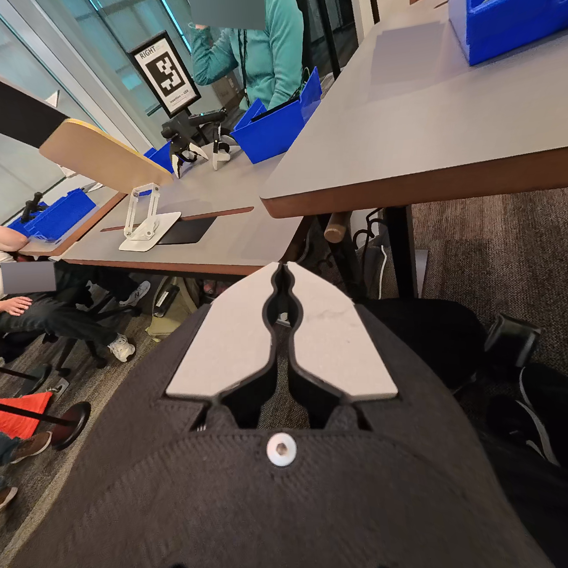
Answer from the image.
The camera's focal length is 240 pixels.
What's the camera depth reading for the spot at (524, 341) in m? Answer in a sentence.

The distance between the camera and the spot at (524, 341) comes out to 0.72 m.

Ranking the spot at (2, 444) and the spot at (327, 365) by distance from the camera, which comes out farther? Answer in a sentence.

Between the spot at (2, 444) and the spot at (327, 365), the greater distance from the camera belongs to the spot at (2, 444).

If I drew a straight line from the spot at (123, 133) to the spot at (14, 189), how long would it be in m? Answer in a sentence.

Between the spot at (123, 133) and the spot at (14, 189), the distance is 1.87 m.

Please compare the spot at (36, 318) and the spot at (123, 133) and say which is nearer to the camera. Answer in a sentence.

Measured from the camera, the closer of the spot at (36, 318) and the spot at (123, 133) is the spot at (36, 318).

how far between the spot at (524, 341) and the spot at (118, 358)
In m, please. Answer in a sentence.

As the crow flies, the spot at (524, 341) to the spot at (118, 358) is 1.98 m.

